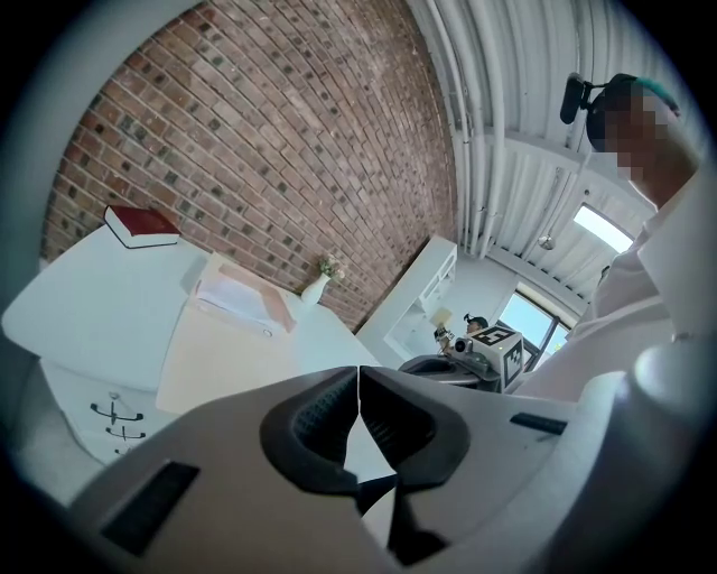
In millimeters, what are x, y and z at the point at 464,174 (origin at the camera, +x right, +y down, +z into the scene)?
(1163, -1218, 1468)

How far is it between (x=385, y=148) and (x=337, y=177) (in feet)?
1.30

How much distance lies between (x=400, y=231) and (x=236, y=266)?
1261 mm

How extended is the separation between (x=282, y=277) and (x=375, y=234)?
2.400 feet

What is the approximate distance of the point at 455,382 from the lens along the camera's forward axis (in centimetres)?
17.2

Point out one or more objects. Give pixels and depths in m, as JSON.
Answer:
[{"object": "paper", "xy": [233, 296], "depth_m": 0.500}]

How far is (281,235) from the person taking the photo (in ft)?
2.62

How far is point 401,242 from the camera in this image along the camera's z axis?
4.984ft

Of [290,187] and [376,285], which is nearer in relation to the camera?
[290,187]

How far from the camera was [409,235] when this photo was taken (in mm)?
1546

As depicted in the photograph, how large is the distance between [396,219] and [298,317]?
3.448 ft

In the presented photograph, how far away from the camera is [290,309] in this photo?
1.968 ft

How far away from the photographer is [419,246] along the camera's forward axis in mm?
1789

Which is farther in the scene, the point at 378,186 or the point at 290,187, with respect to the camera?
the point at 378,186

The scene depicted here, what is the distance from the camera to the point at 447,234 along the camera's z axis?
218.3 centimetres

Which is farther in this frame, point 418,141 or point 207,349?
point 418,141

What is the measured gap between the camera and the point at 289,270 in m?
0.94

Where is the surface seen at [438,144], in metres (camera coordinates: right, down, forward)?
(0.700, -1.225, 1.125)
